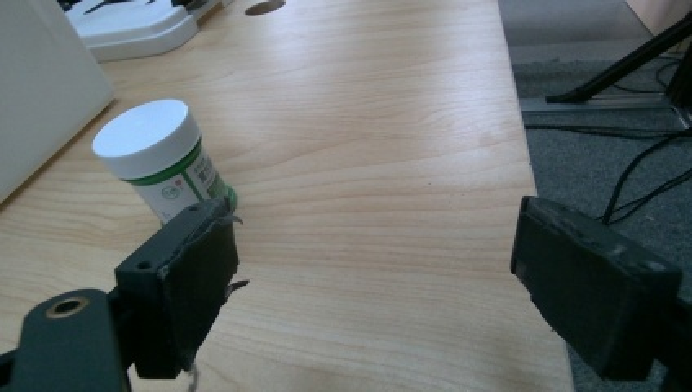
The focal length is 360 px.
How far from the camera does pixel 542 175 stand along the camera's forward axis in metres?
0.968

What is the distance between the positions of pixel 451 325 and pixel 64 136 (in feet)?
0.930

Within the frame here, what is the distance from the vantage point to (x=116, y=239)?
17.8 cm

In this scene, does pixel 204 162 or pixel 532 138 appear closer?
pixel 204 162

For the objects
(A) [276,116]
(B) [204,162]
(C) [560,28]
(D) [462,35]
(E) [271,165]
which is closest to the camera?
(B) [204,162]

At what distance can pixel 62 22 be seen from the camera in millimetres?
246

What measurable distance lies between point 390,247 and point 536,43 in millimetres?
1643

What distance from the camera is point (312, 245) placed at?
0.151 metres

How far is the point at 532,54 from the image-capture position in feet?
4.552

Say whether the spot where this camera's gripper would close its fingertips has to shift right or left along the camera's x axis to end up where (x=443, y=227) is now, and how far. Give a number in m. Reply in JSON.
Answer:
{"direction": "right", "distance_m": 0.031}

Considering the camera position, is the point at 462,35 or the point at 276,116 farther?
the point at 462,35

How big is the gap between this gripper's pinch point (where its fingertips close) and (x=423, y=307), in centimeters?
3.7

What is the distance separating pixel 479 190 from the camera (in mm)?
156

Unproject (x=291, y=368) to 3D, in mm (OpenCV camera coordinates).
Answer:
(-18, 57, 117)

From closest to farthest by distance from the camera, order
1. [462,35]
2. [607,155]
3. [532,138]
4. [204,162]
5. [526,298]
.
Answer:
[526,298] < [204,162] < [462,35] < [607,155] < [532,138]

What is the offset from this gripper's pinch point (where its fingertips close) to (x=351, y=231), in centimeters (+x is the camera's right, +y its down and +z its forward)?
(-0.6, 0.6, 4.1)

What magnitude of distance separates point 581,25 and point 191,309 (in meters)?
1.885

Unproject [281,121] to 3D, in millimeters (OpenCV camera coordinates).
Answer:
(-40, -48, 226)

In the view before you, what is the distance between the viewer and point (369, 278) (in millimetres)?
135

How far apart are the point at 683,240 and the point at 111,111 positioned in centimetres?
105.2

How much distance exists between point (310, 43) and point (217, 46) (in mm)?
104

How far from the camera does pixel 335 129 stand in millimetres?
208

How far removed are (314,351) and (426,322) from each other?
0.129 feet

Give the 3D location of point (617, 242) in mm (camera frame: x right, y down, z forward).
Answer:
(53, 9, 68)

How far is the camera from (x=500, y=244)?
13.5 cm

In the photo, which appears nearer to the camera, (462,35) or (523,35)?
(462,35)

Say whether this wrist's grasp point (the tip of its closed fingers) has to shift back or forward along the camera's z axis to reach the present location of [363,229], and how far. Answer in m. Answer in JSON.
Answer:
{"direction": "forward", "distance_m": 0.040}
